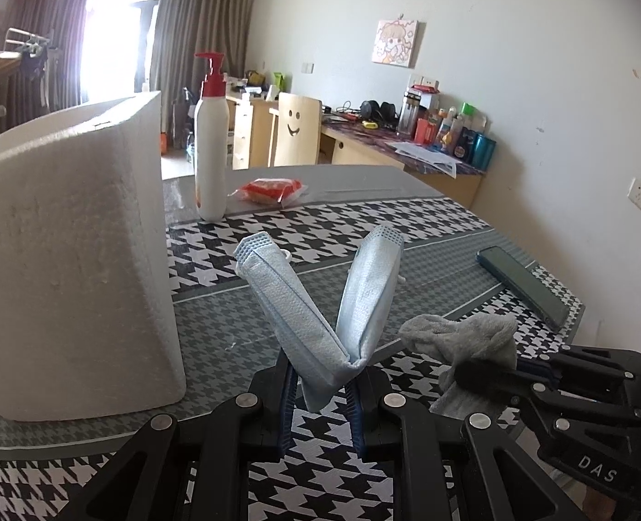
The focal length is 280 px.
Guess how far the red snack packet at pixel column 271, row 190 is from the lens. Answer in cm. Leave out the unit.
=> 35.8
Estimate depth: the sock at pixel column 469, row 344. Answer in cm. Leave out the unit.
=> 13.5
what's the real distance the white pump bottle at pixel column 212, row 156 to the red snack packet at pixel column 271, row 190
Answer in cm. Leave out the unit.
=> 10.3
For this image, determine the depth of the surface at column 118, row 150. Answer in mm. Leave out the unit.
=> 61
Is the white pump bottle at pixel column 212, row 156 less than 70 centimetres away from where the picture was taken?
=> yes
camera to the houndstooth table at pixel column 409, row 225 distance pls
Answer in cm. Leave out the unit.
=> 39.4
